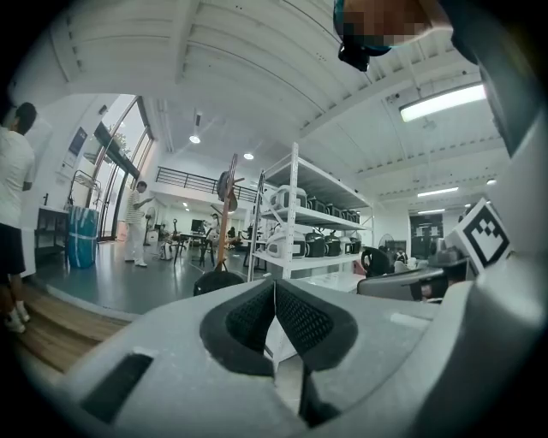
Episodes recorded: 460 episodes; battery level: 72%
**Distance of the surface at (240, 277) relative to the rack at (227, 204) in feet?**
1.4 feet

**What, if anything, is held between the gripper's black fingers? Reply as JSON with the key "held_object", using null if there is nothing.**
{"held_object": null}

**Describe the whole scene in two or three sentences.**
A wide fisheye view shows a bright indoor space with a high white ceiling, long lights and tall windows on the left. People stand on the left side, and a white metal unit with items on its levels is near the middle. A pale gripper with dark textured fingers fills the foreground.

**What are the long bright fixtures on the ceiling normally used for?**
Lighting the room

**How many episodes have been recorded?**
460 episodes have been recorded.

